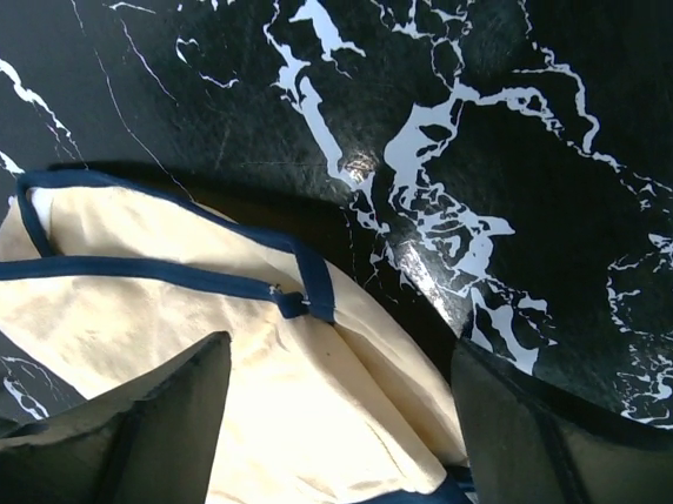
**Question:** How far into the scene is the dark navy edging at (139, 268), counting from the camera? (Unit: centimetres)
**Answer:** 18.4 cm

